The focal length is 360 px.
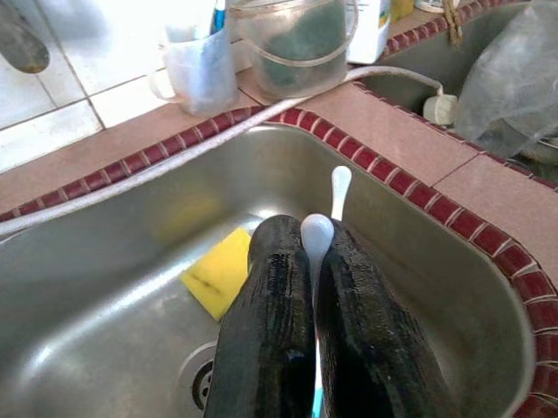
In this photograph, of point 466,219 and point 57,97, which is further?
point 57,97

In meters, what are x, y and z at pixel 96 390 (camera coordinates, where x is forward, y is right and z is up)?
(0.356, -0.184, -0.183)

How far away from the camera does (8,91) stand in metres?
0.311

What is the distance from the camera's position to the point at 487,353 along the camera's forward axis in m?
0.260

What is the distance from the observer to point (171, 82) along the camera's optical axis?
355 mm

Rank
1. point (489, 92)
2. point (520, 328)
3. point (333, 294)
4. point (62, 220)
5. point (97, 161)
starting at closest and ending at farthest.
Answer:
point (333, 294) → point (520, 328) → point (62, 220) → point (97, 161) → point (489, 92)

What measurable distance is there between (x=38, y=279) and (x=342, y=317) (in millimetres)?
361

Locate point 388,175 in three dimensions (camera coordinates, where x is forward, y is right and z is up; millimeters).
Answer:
(298, 91, 28)

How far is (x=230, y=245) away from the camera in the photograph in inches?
16.55

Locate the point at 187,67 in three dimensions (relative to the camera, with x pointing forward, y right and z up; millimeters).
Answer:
(332, -86, 133)

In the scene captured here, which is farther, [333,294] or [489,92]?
[489,92]

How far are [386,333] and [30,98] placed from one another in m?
0.381

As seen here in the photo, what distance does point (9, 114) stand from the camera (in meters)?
0.320

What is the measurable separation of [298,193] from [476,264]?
8.04 inches

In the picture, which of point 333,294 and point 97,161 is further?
point 97,161

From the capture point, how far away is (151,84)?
0.377 metres

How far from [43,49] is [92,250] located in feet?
0.601

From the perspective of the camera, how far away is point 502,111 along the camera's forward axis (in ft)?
1.591

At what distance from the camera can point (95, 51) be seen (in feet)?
1.089

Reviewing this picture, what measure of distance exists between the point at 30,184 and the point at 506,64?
23.93 inches

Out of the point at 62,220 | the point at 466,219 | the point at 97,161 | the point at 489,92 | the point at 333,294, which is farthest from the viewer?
the point at 489,92

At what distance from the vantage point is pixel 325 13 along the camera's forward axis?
0.332 meters

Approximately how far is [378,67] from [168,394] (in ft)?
1.373
